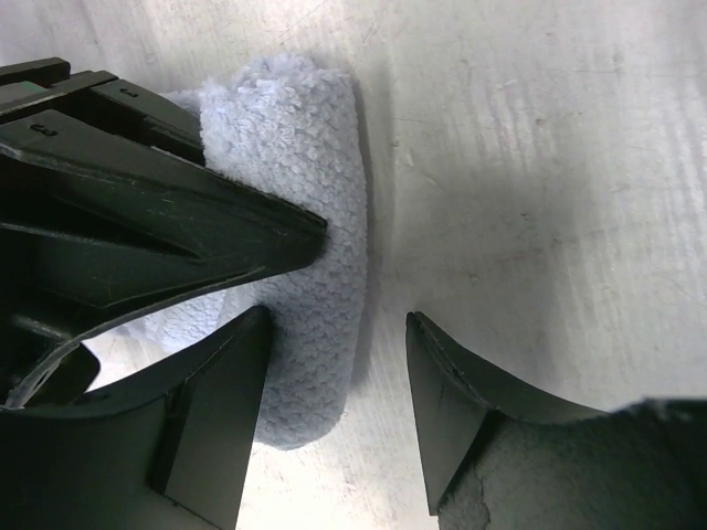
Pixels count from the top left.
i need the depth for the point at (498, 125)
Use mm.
Around 120 millimeters

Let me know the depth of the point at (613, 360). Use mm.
Around 123 millimeters

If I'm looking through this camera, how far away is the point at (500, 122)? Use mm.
Around 119 millimeters

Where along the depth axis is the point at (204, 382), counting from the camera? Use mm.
Around 87 millimeters

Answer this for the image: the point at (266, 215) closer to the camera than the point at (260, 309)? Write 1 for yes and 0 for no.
1

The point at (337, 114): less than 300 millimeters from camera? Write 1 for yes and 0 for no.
1

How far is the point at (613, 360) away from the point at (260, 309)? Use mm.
Around 107 millimeters

